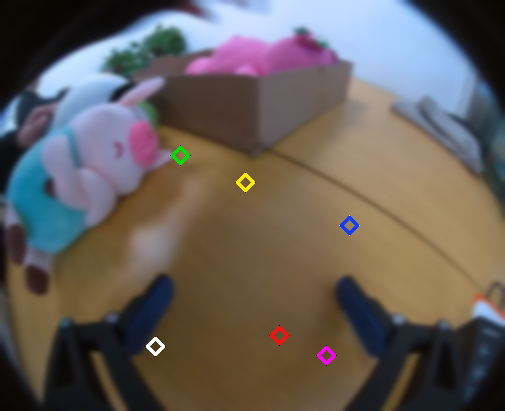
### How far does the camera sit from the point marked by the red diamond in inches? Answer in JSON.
{"estimate_in": 4}

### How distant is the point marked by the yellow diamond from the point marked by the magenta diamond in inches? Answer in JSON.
{"estimate_in": 6}

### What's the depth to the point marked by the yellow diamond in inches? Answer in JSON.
{"estimate_in": 7}

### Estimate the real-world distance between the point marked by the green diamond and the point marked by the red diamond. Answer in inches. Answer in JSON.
{"estimate_in": 8}

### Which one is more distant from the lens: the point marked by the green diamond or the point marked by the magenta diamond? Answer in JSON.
{"estimate": "point marked by the green diamond"}

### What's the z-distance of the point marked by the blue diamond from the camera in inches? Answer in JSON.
{"estimate_in": 6}

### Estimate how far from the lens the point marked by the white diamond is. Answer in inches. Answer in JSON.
{"estimate_in": 3}

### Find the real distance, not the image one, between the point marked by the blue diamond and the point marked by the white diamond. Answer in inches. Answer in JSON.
{"estimate_in": 6}

